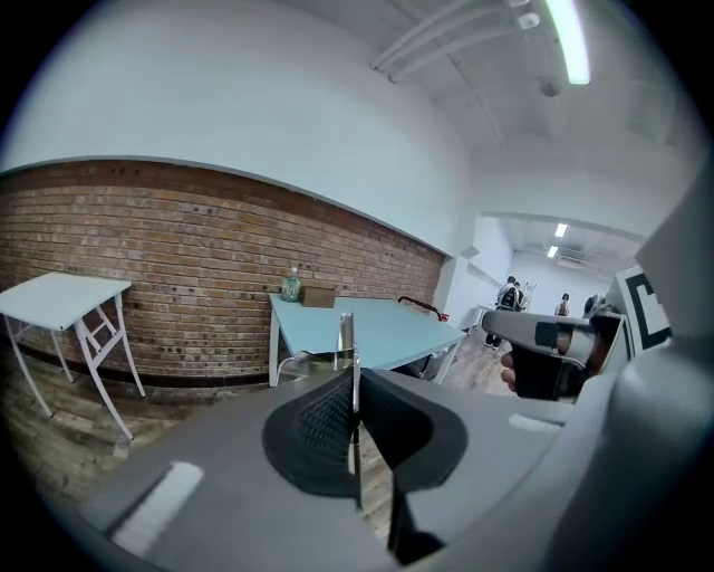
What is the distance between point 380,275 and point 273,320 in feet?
3.211

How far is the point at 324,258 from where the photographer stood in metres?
1.177

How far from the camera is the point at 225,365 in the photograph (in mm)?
930

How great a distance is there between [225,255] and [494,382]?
312.9cm

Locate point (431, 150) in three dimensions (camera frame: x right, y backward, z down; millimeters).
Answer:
(734, -1316, -1341)

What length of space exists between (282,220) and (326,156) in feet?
1.535

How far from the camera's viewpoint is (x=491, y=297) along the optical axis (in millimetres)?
4394

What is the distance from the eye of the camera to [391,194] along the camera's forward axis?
3.915 feet

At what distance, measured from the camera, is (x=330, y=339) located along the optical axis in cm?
65.1

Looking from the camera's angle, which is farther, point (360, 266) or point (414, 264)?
point (414, 264)

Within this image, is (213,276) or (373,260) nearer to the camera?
(213,276)

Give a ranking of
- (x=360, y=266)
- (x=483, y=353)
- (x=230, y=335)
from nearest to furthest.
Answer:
(x=230, y=335), (x=360, y=266), (x=483, y=353)

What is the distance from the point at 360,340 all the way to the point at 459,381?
72.11 inches

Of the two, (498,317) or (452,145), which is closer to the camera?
(498,317)

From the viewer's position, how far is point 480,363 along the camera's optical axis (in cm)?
221.9

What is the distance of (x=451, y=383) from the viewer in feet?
5.375

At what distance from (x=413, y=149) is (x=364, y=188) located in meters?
0.704

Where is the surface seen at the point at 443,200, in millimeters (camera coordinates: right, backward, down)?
(947, -1607, -934)

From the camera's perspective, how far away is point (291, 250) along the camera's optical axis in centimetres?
103.2

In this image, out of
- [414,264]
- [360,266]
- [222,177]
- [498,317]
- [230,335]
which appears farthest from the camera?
[414,264]

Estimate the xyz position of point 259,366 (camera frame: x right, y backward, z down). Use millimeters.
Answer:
(-724, -1078, 604)

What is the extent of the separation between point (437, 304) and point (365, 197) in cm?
176.0

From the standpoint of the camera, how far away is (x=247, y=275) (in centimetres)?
90.9
